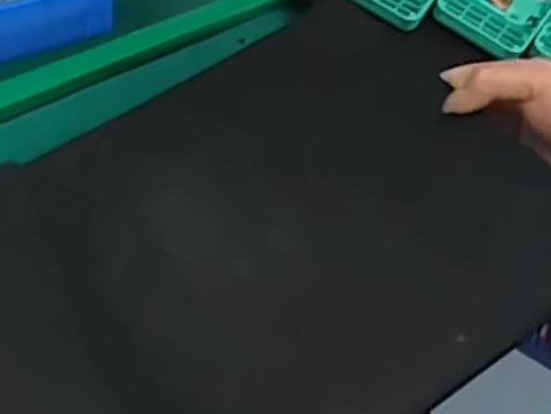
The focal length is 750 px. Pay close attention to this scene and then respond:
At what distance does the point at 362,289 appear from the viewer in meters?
0.395

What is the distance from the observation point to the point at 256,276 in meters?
0.389

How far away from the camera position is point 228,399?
1.167 feet

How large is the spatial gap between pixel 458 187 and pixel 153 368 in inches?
8.07

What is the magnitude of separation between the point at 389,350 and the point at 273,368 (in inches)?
2.27

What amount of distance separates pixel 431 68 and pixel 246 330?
235mm

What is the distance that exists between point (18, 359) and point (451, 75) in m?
0.298

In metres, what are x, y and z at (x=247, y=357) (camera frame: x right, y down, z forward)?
(-0.014, 0.071, 0.365)

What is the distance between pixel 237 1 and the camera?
1.867 feet

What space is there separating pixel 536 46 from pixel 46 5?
13.76 inches

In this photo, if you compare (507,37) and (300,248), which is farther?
(507,37)

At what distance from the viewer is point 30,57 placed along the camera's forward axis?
1.632 feet

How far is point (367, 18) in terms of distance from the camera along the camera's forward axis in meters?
0.544

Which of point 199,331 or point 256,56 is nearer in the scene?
point 199,331

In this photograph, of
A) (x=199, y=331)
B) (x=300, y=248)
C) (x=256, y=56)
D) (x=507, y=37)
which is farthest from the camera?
(x=507, y=37)

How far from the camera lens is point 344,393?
364mm

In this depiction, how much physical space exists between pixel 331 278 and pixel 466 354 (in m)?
0.073

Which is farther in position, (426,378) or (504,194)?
(504,194)

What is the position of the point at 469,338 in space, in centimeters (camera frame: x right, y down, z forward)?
(9.4, 6.3, 38.2)

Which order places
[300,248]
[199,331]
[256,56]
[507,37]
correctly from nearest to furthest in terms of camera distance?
[199,331]
[300,248]
[256,56]
[507,37]

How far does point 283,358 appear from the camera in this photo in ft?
1.207

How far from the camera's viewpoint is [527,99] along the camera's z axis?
0.430 meters

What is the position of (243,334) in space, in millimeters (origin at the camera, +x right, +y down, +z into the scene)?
(-16, 62, 371)
